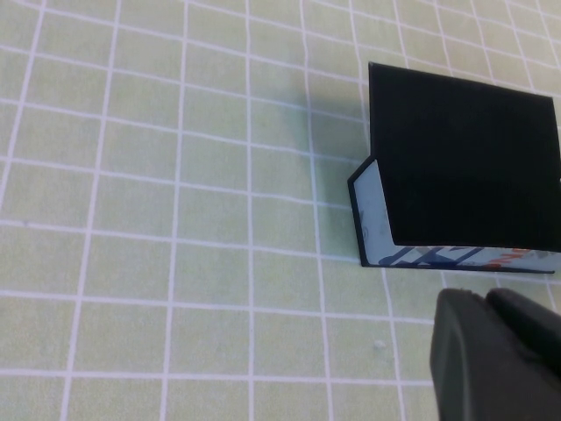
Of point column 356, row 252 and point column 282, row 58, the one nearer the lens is point column 356, row 252.
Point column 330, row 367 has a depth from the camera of 31.3 centimetres.
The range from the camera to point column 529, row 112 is 40.0 centimetres.
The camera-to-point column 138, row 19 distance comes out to 38.7 centimetres.
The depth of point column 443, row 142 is 36.3 centimetres.
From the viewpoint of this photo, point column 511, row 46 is 51.7 centimetres away.
